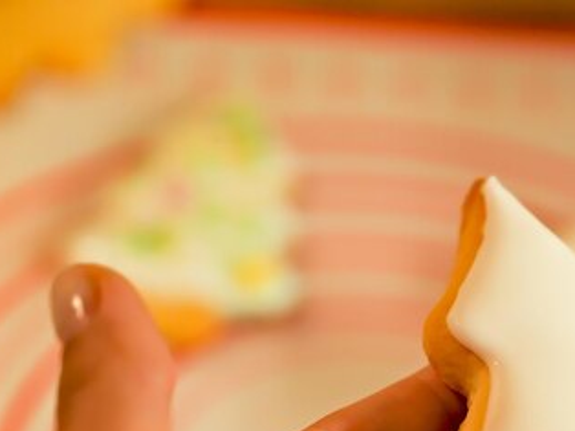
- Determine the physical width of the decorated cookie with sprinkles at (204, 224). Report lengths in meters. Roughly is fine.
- About 0.06 meters
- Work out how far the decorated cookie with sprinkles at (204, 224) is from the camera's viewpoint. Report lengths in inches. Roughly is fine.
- About 20 inches
